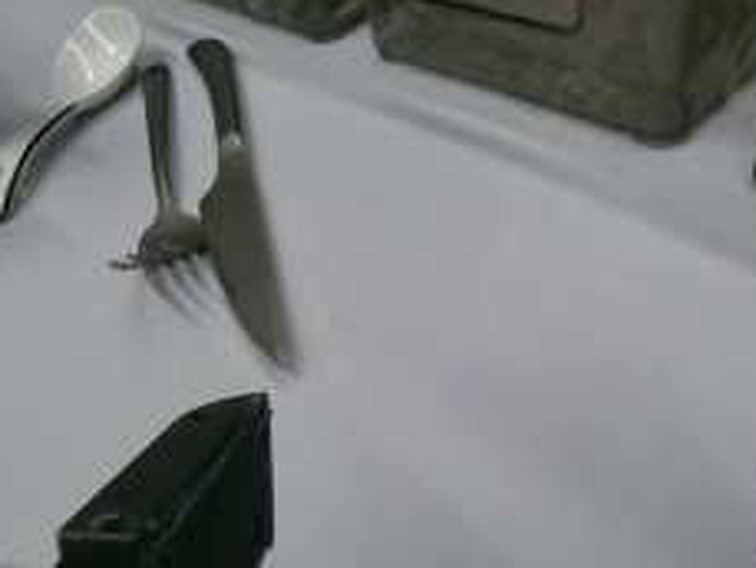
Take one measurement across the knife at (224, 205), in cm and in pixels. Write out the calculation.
Physical size ~ 2.0 cm
Endpoints: (203, 210), (258, 199)
Size in the image = sqrt((258 - 203)**2 + (210 - 199)**2) = 56 px
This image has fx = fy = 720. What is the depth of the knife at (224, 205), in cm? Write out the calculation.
Depth = focal length * physical size / size in the image = 720 * 2.0 / 56 = 25.7 cm
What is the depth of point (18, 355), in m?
0.221
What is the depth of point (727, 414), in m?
0.164
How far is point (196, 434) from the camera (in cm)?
8.4
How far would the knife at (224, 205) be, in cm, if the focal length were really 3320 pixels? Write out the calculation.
Depth = focal length * physical size / size in the image = 3320 * 2.0 / 56 = 118.6 cm
